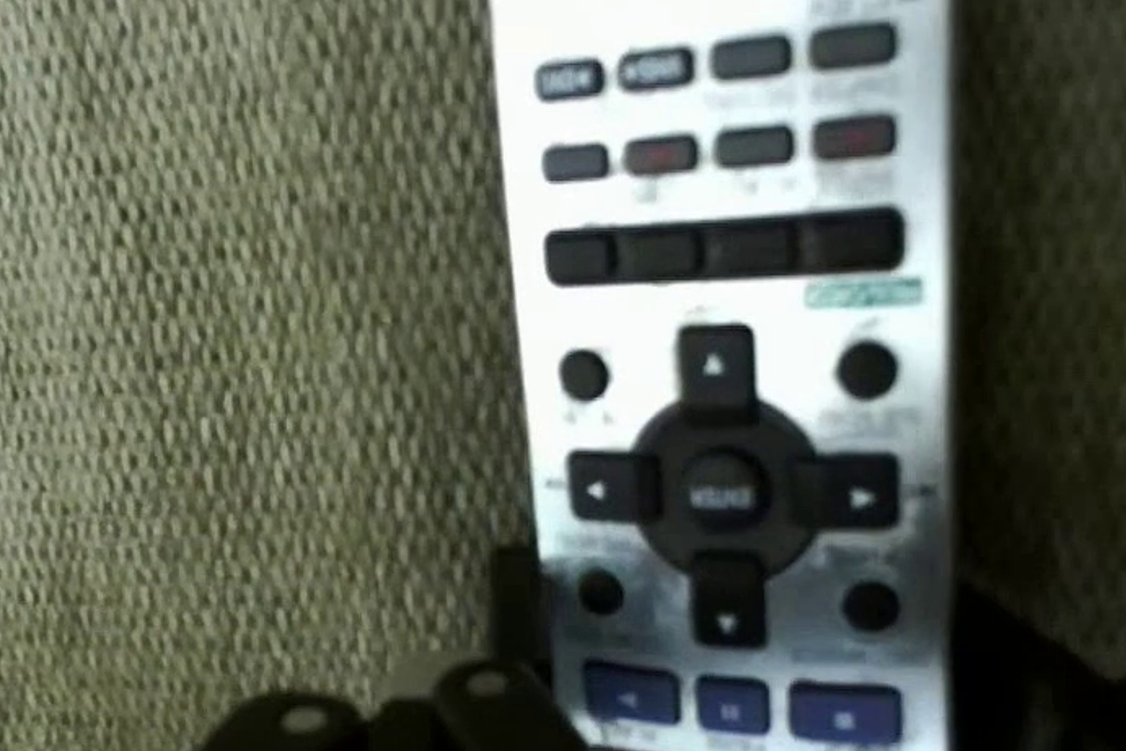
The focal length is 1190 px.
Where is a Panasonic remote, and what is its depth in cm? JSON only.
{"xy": [729, 377], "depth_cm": 13.7}
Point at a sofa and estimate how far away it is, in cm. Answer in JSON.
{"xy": [25, 393], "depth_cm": 18.8}
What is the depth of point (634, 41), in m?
0.13
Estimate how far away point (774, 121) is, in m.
0.13
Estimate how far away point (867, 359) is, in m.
0.13
